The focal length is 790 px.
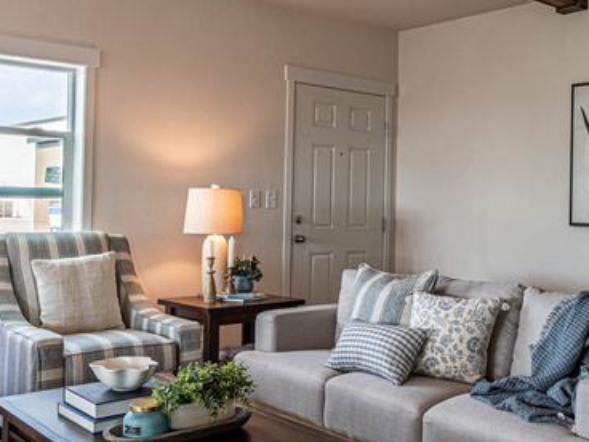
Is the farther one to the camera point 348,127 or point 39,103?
point 348,127

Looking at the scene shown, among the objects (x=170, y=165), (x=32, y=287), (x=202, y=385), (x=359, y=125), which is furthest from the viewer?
(x=359, y=125)

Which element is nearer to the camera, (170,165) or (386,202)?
(170,165)

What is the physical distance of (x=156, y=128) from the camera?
4.97 meters

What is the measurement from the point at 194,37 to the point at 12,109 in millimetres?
1217

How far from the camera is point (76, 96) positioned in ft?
15.5

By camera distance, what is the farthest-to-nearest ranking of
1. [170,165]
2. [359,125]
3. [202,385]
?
[359,125]
[170,165]
[202,385]

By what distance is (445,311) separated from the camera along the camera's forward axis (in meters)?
3.39

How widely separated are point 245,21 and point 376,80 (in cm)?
124

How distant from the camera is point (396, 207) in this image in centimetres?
620

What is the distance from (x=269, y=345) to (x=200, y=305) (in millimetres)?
754

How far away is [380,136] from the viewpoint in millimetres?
6129

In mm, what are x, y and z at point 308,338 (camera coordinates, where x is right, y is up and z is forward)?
(83, -589, 4000)

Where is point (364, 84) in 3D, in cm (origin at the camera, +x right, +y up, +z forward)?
(55, 106, 598)

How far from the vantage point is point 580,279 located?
190 inches

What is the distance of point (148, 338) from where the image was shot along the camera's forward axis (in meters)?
3.91

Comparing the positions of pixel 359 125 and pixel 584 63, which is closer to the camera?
pixel 584 63

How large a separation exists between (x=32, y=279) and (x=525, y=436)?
2664mm

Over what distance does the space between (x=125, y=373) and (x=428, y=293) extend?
1.48 meters

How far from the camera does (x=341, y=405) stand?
130 inches

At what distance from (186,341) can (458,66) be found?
301 cm

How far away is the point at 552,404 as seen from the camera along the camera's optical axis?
9.20ft

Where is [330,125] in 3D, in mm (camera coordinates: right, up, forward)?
(286, 713, 5828)
